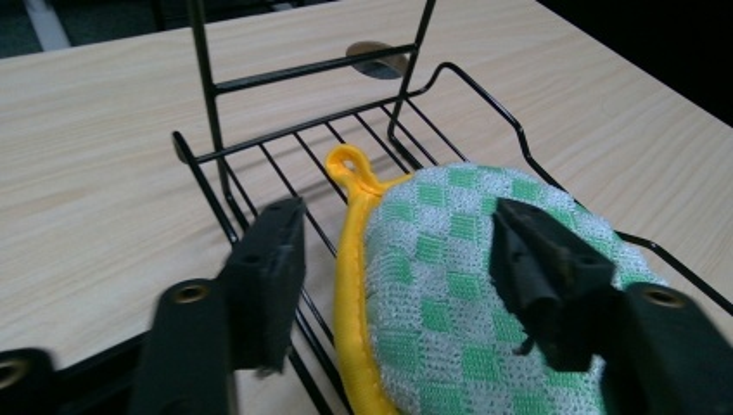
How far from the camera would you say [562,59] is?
1.116 feet

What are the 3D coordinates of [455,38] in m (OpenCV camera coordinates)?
(0.079, -0.146, 0.325)

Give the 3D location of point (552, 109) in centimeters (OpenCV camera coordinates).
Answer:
(14.5, -7.5, 28.7)

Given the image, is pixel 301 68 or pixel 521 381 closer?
pixel 521 381

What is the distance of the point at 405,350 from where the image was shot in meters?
0.101

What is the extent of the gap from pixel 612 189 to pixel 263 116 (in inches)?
9.09

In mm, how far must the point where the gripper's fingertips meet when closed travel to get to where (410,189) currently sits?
29

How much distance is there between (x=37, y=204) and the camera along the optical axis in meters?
0.168

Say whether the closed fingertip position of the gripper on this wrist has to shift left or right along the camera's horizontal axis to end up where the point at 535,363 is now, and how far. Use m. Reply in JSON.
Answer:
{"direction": "right", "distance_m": 0.034}

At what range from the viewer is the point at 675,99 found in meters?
0.338

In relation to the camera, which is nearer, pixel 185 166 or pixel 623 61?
pixel 185 166

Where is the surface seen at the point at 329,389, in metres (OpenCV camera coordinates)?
(-0.014, 0.072, 0.147)

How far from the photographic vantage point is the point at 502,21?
1.191ft

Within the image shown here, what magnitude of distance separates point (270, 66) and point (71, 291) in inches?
7.00

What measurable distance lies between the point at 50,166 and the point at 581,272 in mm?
224

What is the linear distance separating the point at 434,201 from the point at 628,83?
0.316 meters

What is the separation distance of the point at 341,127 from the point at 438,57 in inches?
4.84

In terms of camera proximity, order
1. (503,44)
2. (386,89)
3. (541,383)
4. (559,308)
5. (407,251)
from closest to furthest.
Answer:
(559,308) → (541,383) → (407,251) → (386,89) → (503,44)

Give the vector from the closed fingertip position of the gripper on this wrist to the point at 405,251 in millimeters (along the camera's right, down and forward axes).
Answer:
(2, 8, 8)

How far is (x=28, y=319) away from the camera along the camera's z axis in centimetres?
14.1

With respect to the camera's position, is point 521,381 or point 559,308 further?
point 521,381

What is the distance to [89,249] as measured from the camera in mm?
160

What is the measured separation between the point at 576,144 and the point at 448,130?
3.88 inches

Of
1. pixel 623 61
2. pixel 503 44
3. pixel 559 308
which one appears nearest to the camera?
pixel 559 308

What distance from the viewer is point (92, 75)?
0.724 feet

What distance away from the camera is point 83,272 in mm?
154

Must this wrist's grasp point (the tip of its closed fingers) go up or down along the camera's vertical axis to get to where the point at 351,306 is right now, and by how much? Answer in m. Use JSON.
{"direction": "down", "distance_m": 0.024}
